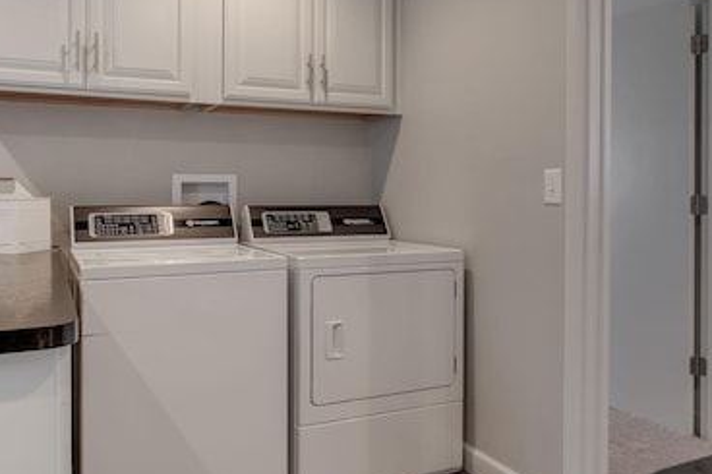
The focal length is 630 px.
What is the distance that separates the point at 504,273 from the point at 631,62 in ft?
4.95

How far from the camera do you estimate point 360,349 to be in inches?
89.6

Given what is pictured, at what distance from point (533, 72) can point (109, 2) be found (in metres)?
1.53

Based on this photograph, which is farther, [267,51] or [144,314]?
[267,51]

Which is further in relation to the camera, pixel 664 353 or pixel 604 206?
pixel 664 353

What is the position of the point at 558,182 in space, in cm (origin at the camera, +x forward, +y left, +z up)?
(204, -64, 18)

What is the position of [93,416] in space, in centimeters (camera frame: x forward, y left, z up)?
(189, 79, -54)

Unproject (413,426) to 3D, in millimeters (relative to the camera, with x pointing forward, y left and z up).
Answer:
(2391, -207, -698)

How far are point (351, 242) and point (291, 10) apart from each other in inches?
40.4

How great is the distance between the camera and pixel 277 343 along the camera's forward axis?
2.16 meters

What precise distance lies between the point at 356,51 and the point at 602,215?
1273 millimetres

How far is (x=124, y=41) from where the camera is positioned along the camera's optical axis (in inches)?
88.7

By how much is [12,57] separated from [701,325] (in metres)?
2.96

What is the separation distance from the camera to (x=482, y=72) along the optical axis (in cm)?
234

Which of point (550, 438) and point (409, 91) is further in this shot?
point (409, 91)

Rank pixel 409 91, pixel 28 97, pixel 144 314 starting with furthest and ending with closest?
pixel 409 91 → pixel 28 97 → pixel 144 314

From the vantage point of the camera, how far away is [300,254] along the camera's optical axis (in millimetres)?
2369

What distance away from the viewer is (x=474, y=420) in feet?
8.22

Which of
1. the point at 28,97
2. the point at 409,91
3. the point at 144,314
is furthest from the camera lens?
the point at 409,91

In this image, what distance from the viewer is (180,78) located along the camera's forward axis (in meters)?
2.36

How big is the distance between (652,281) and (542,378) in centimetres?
119

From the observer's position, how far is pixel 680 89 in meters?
2.85

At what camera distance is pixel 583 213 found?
6.50ft
